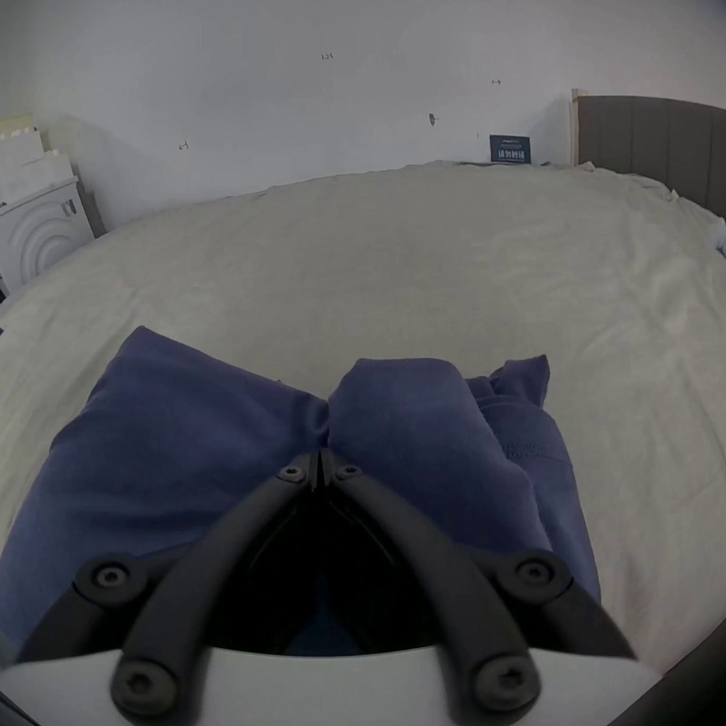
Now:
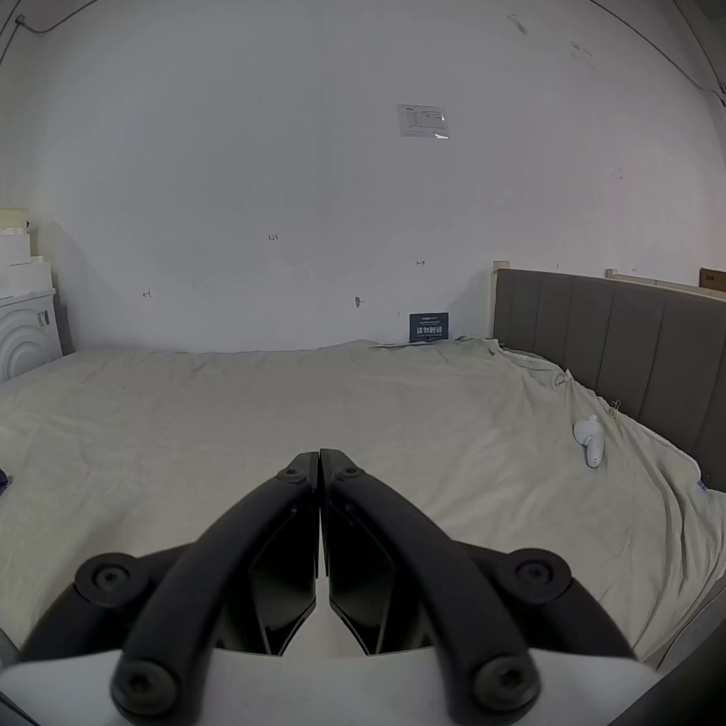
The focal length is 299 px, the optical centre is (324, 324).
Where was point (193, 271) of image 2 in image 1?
[236, 107]
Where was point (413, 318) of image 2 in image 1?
[494, 139]
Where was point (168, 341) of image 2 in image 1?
[215, 191]
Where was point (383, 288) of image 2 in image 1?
[459, 105]
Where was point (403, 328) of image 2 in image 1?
[483, 148]
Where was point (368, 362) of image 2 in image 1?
[462, 170]
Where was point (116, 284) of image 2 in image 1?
[146, 147]
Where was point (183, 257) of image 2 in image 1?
[221, 95]
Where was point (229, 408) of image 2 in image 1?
[320, 203]
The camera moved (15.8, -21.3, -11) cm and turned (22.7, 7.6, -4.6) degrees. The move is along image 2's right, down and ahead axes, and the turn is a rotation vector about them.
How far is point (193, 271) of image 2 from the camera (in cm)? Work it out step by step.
Same point in image 1: (236, 107)
Lens distortion: too large to triangulate
Estimated depth ≈ 121.6 cm
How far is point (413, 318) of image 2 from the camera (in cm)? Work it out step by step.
Same point in image 1: (494, 139)
Lens distortion: too large to triangulate
Estimated depth ≈ 122.5 cm
